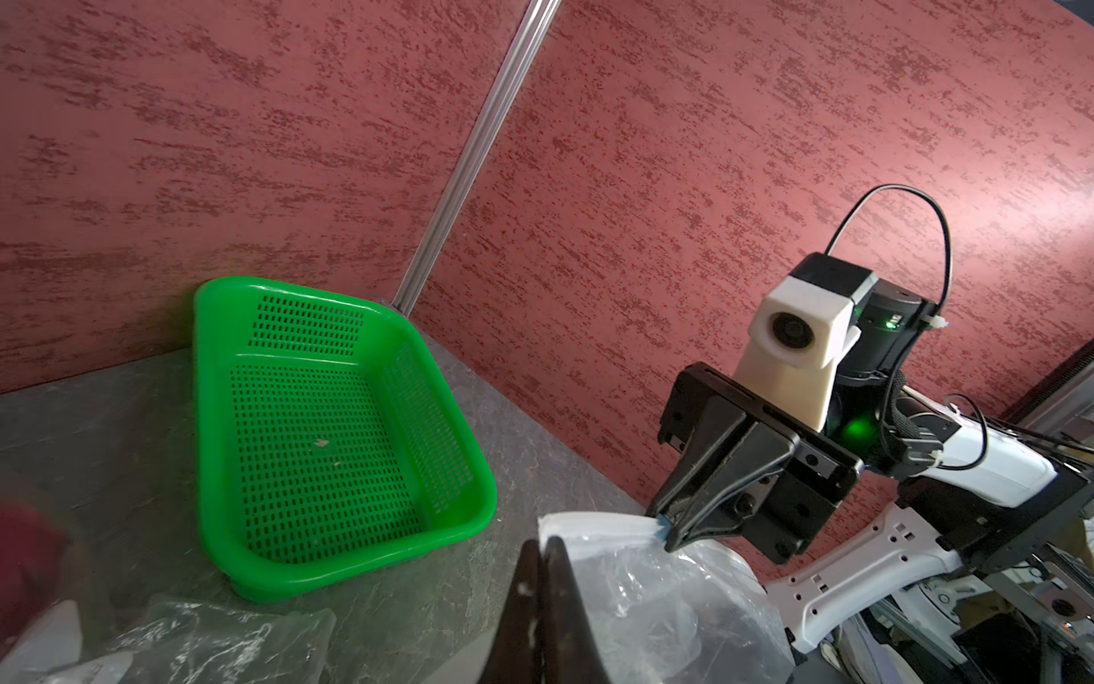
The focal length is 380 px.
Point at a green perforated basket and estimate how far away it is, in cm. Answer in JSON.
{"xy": [343, 471], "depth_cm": 45.8}
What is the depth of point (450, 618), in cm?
40.6
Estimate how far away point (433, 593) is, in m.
0.415
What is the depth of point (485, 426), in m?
0.689
